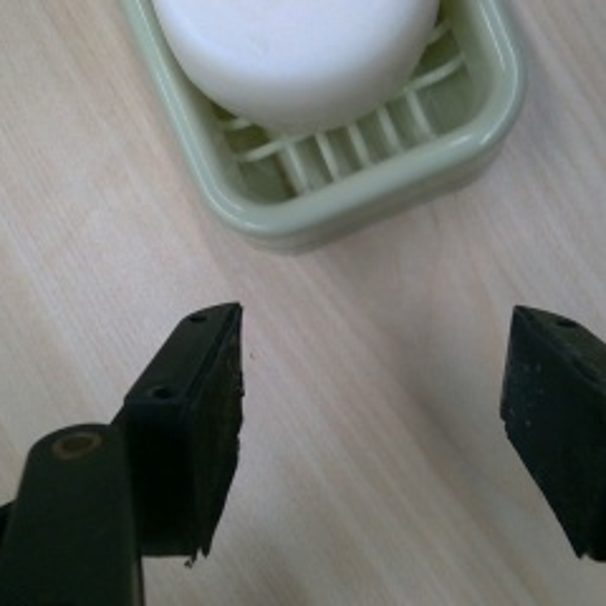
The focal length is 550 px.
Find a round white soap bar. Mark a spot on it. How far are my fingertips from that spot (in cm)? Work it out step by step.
Where the fingertips would meet: at (363, 334), depth ≈ 11.2 cm
Round white soap bar: at (296, 51), depth ≈ 11.4 cm
Ahead = object depth - fingertip depth = 11.4 - 11.2 = 0.2 cm
Right of the fingertips ≈ -1.4 cm
Down from the fingertips ≈ -5.9 cm
Total distance = √(ahead² + right² + down²) = √(0.2² + (-1.4)² + (-5.9)²) = 6.1 cm
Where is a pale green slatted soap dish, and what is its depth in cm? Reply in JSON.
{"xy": [380, 178], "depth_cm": 13.2}
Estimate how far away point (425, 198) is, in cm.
16.1
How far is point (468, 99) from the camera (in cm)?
15.0
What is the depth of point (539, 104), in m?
0.158
